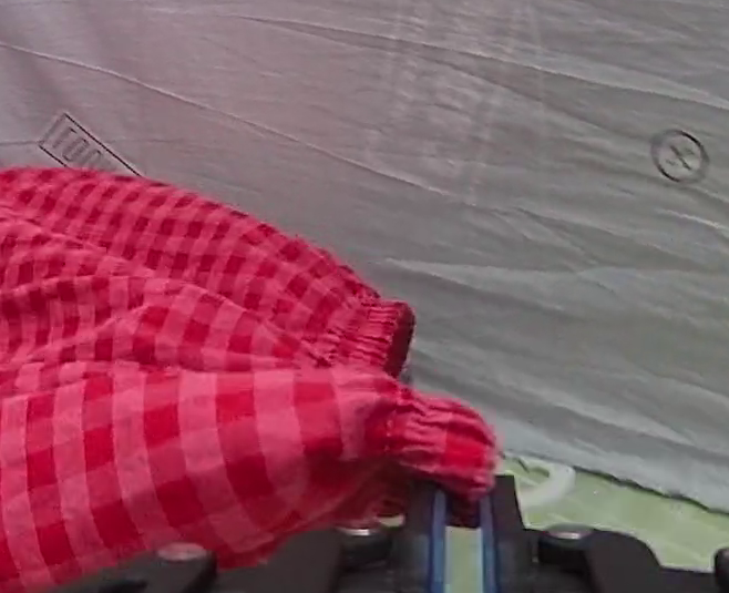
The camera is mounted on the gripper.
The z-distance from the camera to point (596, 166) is 436 millimetres.
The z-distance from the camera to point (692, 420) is 446 millimetres.
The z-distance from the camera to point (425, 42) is 476 millimetres.
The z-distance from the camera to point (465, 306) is 524 millimetres.
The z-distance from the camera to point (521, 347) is 508 millimetres.
